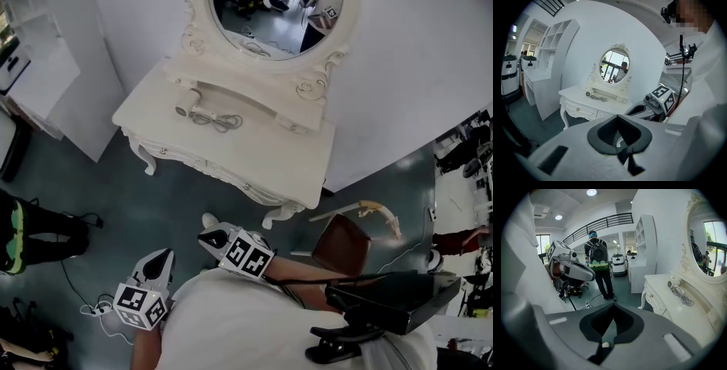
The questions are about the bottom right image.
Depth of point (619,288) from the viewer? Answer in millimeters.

I'd estimate 1846 mm.

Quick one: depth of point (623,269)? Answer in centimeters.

264.4 cm, roughly.

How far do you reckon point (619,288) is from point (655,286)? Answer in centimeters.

They're about 146.7 cm apart.

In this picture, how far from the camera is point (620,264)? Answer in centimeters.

About 252.0 cm from the camera.

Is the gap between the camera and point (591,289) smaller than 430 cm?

Yes

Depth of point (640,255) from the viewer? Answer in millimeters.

I'd estimate 1639 mm.

